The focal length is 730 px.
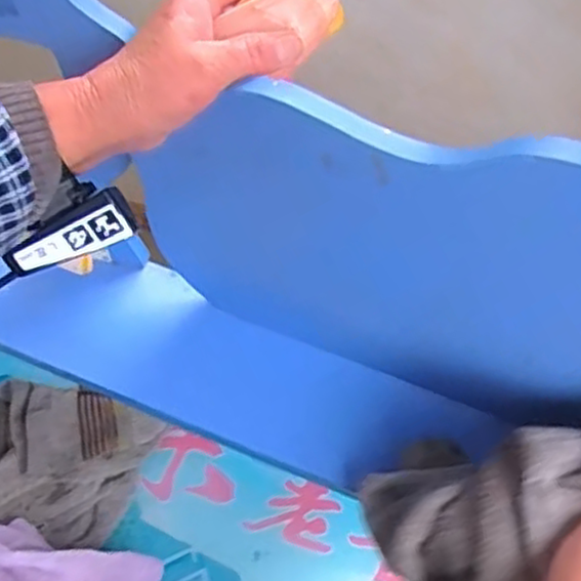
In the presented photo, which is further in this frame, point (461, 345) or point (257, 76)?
point (461, 345)

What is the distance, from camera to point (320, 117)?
382mm

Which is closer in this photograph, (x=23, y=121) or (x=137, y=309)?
(x=23, y=121)

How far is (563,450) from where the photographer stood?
1.321 feet

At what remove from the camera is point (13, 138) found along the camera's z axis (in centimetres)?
36.5

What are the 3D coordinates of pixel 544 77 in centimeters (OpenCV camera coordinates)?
(29.2, -24.5, 81.1)

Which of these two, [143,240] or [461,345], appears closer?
[461,345]

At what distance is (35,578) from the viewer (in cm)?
53.6

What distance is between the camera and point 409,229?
422 millimetres

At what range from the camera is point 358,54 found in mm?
892

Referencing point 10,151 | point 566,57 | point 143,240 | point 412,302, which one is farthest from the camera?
point 566,57

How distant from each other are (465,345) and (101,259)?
321 millimetres

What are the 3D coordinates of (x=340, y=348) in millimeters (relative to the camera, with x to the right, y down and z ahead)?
(40, 45, 558)

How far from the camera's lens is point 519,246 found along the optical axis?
40.0cm

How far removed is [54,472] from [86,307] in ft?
0.48

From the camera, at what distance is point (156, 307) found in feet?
1.99

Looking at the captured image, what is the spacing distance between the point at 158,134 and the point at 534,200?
8.12 inches

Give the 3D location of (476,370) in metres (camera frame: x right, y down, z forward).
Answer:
(0.129, 0.055, 0.494)

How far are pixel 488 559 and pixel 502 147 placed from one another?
224 mm

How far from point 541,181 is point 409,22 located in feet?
1.77

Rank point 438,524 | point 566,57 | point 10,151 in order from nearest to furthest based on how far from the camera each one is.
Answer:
point 10,151
point 438,524
point 566,57

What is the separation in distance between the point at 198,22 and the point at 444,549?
32.9 centimetres

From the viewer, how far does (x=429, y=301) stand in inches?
18.43
